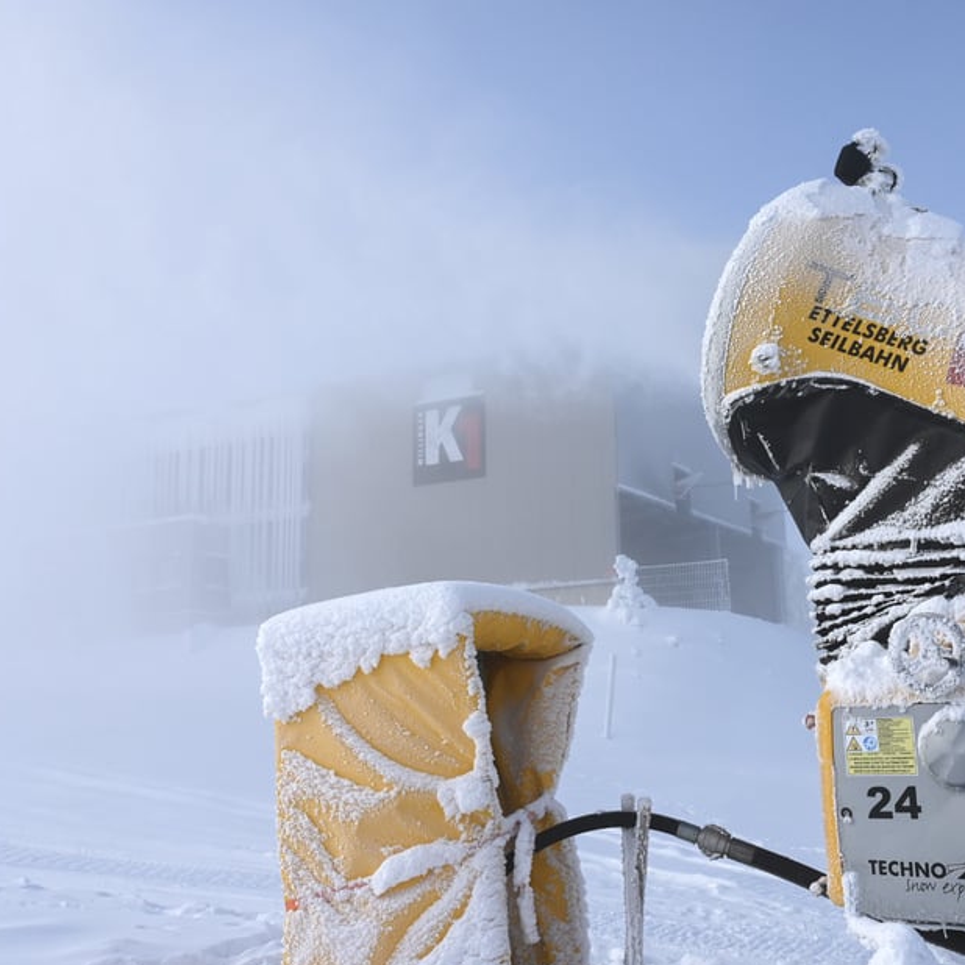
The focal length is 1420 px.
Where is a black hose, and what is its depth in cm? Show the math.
Pixel: (689, 834)
Opposite edges: (511, 853), (823, 875)
Size in the image = √((823 − 511)² + (875 − 853)²) = 313 px
Real size ≈ 86.8 cm
Depth = focal length × real size / size in the image = 1420 × 86.8 / 313 = 393.8 cm
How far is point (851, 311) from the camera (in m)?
3.412
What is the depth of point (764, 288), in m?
3.473
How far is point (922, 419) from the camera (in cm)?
337.2
